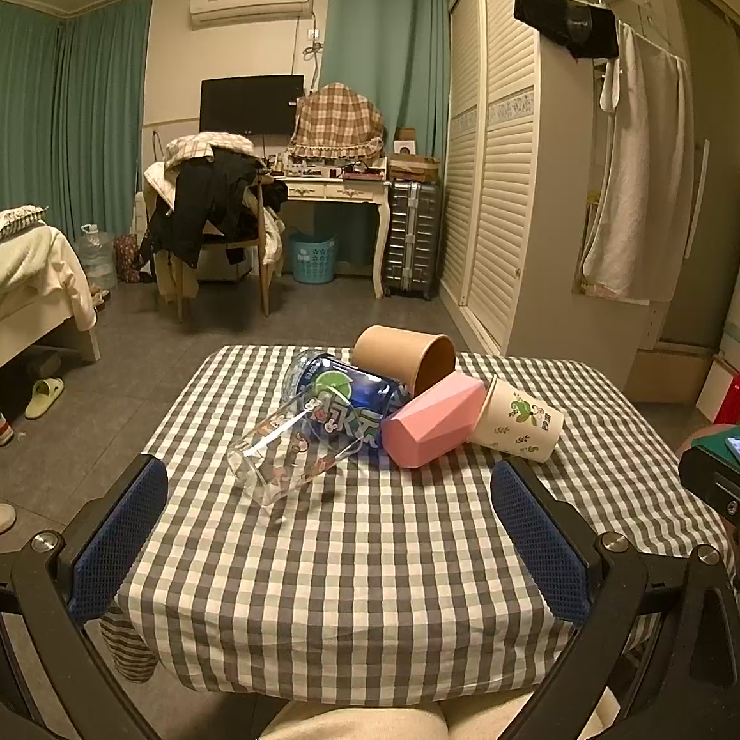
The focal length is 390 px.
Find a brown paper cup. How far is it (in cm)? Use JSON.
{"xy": [412, 357], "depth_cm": 37.3}
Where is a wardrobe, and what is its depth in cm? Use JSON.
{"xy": [490, 144], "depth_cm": 156.1}
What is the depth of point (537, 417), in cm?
31.5
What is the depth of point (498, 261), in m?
1.491
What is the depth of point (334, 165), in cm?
226.6
